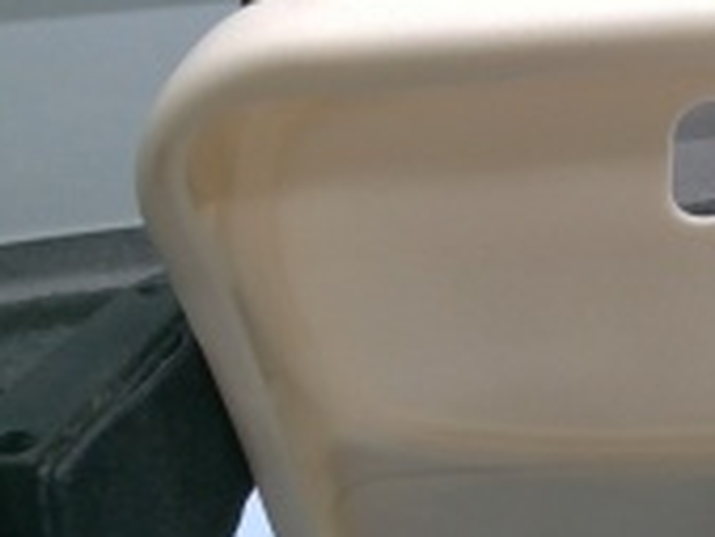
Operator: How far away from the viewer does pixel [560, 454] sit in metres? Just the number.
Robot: 0.085
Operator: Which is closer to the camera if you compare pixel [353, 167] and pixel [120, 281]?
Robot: pixel [353, 167]
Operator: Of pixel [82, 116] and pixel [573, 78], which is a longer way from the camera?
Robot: pixel [82, 116]
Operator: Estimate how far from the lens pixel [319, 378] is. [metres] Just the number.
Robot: 0.084
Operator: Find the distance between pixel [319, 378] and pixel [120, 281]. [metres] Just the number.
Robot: 1.480
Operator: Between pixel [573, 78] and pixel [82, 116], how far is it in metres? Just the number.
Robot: 1.395
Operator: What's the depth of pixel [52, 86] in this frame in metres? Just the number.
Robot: 1.358
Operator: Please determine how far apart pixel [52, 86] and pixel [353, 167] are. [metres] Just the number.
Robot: 1.370
